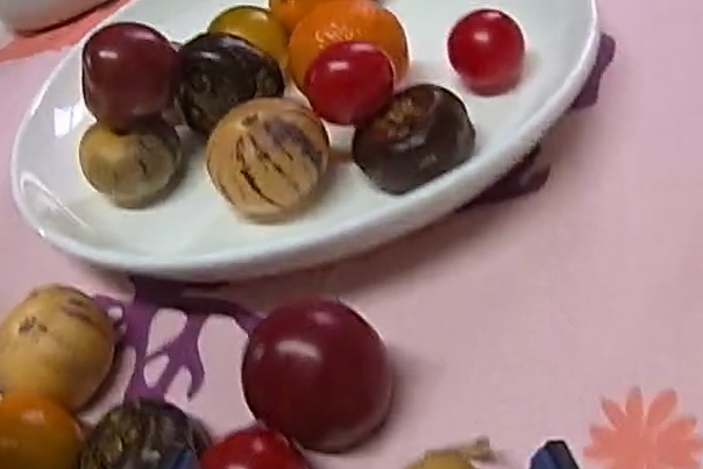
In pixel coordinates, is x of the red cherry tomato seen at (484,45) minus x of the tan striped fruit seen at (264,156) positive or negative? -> positive
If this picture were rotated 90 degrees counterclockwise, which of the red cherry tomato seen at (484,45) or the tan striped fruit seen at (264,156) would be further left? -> the red cherry tomato
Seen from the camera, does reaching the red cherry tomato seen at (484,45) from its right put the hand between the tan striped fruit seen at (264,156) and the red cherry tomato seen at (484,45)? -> no
